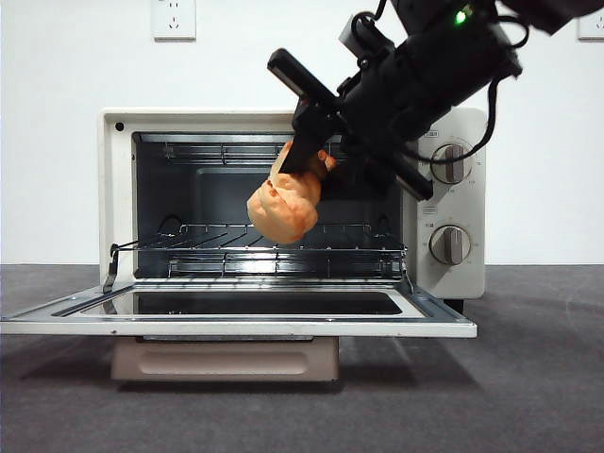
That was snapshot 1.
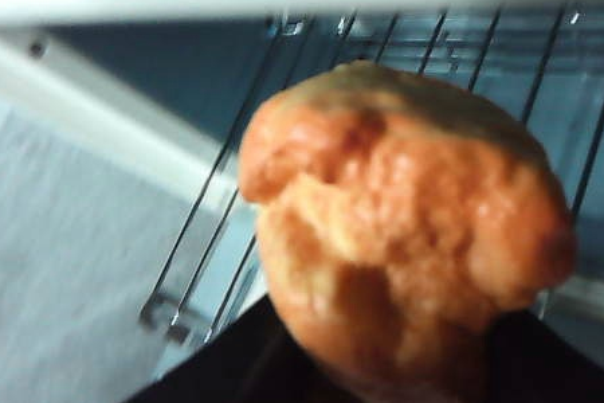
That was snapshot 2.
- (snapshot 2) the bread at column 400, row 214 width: 0.045 meters
